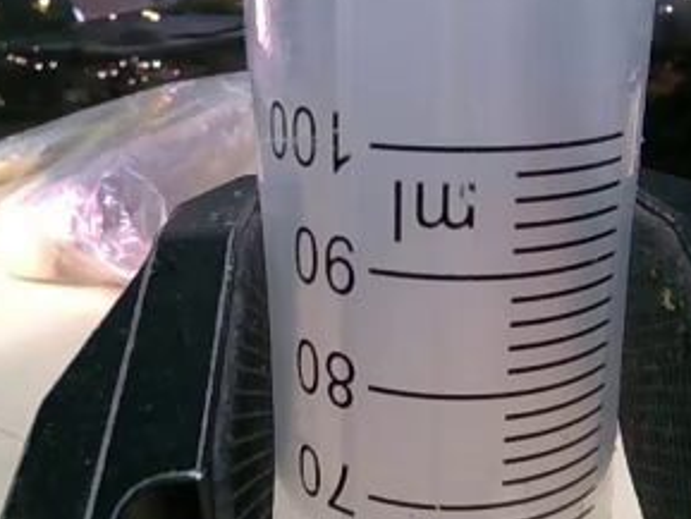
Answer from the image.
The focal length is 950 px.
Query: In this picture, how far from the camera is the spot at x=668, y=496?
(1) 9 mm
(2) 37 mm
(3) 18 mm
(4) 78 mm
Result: (4)
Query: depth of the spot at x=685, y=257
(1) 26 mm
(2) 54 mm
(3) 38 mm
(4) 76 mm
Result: (4)
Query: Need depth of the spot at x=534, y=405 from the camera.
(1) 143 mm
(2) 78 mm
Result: (2)
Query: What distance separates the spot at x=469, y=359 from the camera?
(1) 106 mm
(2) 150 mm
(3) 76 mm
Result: (3)
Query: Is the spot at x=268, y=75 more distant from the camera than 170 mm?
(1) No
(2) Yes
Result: (1)
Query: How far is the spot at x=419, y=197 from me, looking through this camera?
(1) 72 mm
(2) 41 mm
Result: (1)
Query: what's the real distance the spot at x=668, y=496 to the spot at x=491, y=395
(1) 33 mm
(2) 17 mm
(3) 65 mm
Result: (2)
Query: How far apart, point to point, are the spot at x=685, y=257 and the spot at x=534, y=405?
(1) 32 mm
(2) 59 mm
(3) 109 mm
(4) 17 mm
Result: (4)
